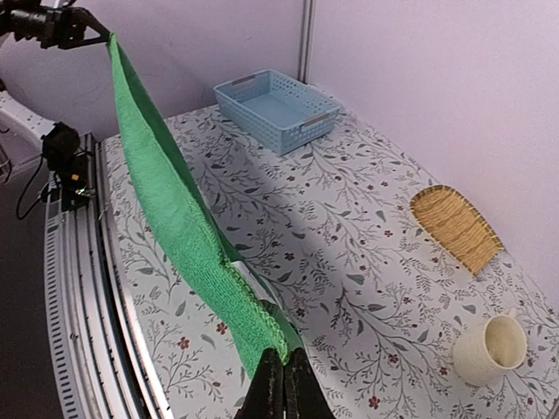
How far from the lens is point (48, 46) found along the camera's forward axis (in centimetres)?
31.0

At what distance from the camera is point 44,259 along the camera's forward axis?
45.9cm

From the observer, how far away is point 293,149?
69.7cm

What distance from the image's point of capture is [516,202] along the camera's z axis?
47.8 centimetres

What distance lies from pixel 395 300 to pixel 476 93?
1.442 feet

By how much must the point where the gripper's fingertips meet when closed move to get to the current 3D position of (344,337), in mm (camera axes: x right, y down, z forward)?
(94, 142, 318)

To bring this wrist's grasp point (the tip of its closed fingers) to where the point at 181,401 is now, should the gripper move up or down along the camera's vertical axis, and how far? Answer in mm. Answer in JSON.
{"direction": "down", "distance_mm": 215}

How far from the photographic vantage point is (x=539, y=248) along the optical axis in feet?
1.466

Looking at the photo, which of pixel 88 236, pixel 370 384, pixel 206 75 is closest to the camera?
pixel 370 384

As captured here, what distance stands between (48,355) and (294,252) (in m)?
0.469

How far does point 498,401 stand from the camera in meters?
0.321

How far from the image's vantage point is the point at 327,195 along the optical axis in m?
0.611

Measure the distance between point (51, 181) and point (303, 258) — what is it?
2.155ft

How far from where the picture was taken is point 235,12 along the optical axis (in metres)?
0.723

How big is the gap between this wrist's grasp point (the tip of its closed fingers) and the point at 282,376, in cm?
1.8

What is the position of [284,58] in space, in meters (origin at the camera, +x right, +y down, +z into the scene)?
(0.011, -0.502, 0.914)

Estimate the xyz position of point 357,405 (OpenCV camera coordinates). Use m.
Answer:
(0.107, 0.275, 0.342)

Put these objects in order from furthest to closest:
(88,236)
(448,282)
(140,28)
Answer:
(140,28) > (88,236) > (448,282)

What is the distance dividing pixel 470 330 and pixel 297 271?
30.8 centimetres

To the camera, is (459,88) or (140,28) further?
(140,28)

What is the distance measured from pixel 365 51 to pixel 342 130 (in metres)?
0.234

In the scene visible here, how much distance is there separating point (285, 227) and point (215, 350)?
25.5 centimetres

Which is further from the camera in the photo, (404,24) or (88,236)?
(404,24)

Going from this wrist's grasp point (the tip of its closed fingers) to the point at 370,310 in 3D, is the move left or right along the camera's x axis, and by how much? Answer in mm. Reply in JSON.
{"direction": "right", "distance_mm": 142}

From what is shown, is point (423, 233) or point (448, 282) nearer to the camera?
point (448, 282)

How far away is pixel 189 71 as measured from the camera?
789 millimetres

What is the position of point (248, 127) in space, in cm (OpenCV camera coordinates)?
(-8.1, -20.1, 72.2)
